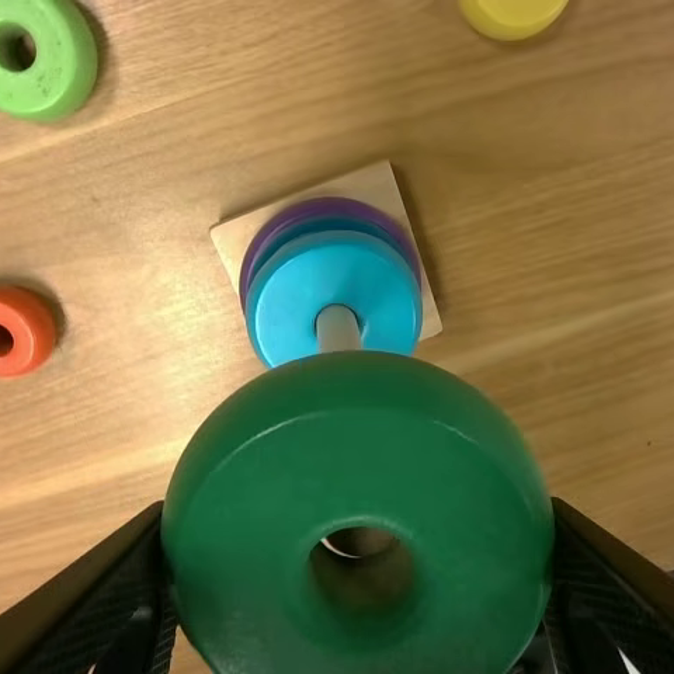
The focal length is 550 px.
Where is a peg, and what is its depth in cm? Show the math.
Pixel: (337, 333)
Edges: (316, 330), (358, 325)
Span in pixels = √((358 - 316)² + (330 - 325)²) = 42 px
Real span ≈ 1.4 cm
Depth = focal length × real span / span in pixels = 550 × 1.4 / 42 = 18.3 cm
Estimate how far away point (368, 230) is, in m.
0.21
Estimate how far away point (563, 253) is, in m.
0.27
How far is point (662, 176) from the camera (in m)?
0.26
